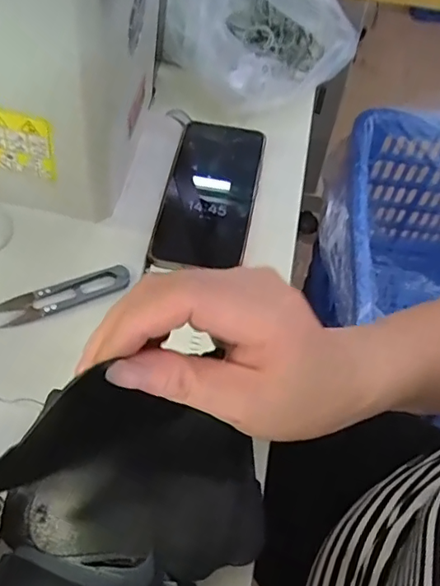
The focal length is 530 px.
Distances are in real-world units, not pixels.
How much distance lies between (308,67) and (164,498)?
44.7 cm

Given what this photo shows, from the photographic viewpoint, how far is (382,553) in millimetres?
362

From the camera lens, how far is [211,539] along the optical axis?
0.969 ft

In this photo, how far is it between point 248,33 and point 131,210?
0.754 feet

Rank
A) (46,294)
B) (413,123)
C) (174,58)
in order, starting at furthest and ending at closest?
1. (413,123)
2. (174,58)
3. (46,294)

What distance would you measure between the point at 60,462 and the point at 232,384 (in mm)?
138

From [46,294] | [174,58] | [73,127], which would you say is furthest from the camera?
[174,58]

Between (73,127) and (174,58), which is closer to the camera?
(73,127)

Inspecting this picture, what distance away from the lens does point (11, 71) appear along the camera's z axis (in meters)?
0.319

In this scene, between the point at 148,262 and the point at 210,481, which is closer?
the point at 210,481

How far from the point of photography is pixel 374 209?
3.173ft

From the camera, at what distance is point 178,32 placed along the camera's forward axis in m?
0.506

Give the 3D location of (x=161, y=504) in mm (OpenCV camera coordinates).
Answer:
(-33, 122, 300)

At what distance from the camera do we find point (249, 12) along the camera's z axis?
536mm

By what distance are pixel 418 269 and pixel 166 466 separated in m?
0.812

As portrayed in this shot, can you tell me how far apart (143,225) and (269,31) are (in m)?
0.243

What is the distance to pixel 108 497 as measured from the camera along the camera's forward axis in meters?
0.297

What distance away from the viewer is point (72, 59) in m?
0.304

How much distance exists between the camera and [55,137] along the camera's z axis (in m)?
0.359

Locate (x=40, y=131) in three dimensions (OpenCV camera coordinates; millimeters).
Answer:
(-120, -108, 357)

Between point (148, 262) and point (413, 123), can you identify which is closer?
point (148, 262)

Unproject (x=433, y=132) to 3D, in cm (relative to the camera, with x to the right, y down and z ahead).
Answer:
(31.4, -23.6, 78.9)

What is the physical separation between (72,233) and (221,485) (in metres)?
0.237
